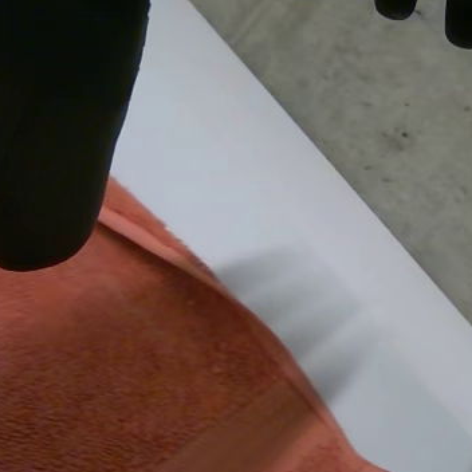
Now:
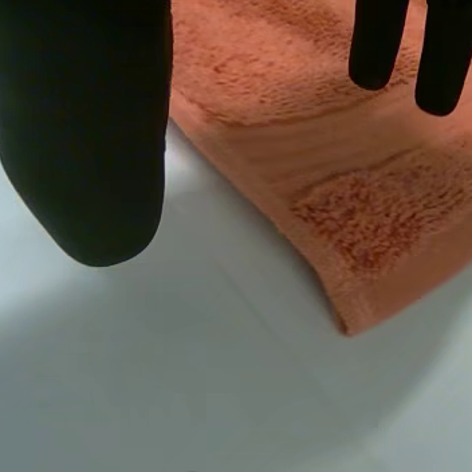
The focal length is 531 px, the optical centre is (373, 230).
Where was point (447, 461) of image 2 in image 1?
out of view
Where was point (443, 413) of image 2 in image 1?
out of view
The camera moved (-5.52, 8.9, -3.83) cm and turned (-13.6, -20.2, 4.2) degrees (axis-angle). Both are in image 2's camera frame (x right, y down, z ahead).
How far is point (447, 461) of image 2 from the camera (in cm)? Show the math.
In image 1: out of view, so can't triangulate
Estimated depth ~ 13.8 cm
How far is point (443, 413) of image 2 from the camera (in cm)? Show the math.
In image 1: out of view, so can't triangulate
Estimated depth ~ 14.5 cm
